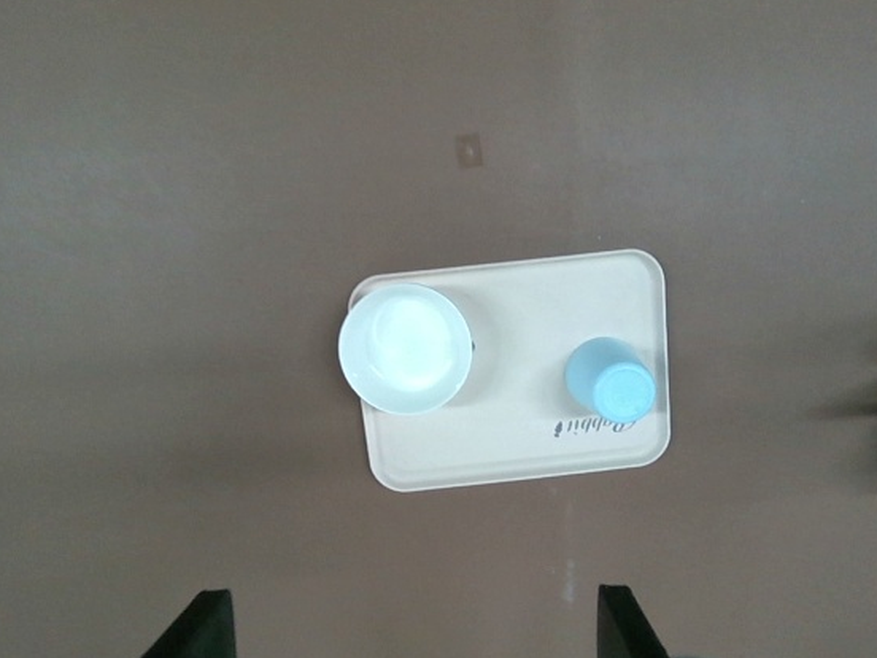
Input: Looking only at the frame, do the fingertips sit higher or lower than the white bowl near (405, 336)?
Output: Lower
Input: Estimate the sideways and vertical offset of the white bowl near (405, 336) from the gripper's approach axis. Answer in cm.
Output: 4.0 cm left and 5.3 cm up
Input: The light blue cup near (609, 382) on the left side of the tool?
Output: No
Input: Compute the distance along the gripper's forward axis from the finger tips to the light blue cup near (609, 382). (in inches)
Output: 14.6 in
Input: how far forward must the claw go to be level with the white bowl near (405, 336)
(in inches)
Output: 16.9 in
